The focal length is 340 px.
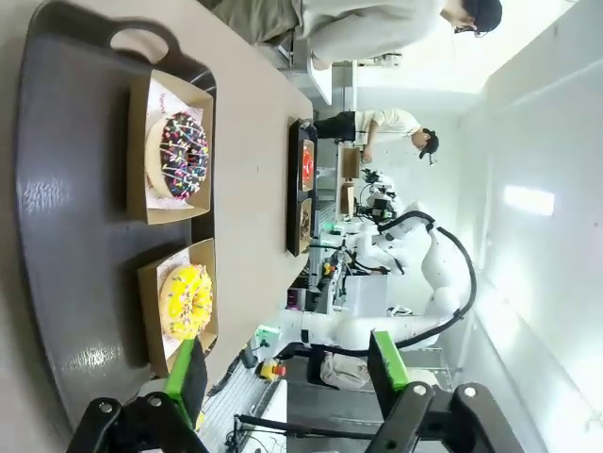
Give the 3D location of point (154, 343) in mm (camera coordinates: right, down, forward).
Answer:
(-150, 117, 331)

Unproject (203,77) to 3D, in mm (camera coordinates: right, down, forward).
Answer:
(-119, -200, 400)

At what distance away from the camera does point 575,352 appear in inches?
59.79

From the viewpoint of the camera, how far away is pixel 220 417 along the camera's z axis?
0.887m

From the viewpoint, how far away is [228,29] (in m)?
0.521

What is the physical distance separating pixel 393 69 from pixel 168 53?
13.328ft

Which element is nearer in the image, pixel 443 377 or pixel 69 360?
pixel 69 360

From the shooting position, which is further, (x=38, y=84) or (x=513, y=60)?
(x=513, y=60)

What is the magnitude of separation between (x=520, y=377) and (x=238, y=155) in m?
2.770

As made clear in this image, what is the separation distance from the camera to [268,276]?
83.1 centimetres

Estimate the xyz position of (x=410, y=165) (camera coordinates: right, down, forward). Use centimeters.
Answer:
(158.8, -93.5, 447.8)

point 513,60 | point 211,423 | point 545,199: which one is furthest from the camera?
point 513,60

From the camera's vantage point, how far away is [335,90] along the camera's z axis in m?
3.873

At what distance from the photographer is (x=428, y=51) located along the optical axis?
350.3 centimetres

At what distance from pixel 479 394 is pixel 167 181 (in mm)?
324

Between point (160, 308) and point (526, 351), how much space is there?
2.821 metres

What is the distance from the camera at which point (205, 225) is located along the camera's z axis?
1.462 ft

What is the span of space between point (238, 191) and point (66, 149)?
15.77 inches

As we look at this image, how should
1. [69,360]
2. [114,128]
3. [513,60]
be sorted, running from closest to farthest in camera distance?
[69,360] < [114,128] < [513,60]

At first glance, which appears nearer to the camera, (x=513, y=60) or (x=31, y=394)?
(x=31, y=394)

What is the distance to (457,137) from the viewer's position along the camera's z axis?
4167mm

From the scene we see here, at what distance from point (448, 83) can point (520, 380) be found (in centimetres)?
323.4

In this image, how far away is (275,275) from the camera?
0.891 meters
